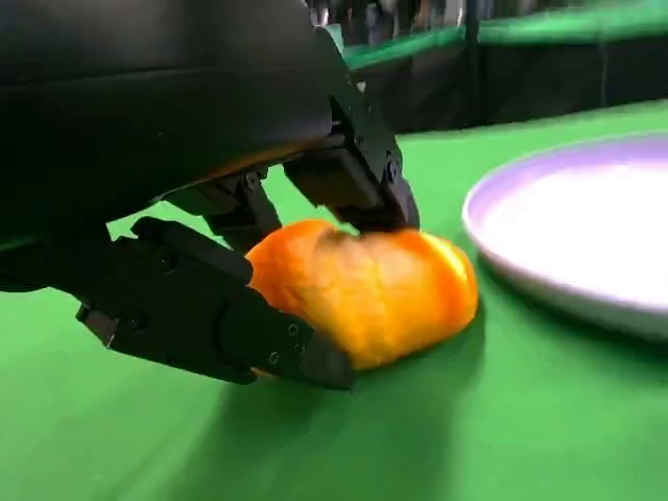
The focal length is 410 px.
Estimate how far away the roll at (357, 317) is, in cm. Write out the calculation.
Actual size ≈ 4.5 cm
Edge pixels: (352, 367), (366, 234)
Apparent size = √((366 − 352)² + (367 − 234)²) = 134 px
Depth = focal length × actual size / apparent size = 410 × 4.5 / 134 = 13.8 cm
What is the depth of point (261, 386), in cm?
16.0
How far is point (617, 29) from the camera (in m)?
0.74
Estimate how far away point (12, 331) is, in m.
0.26
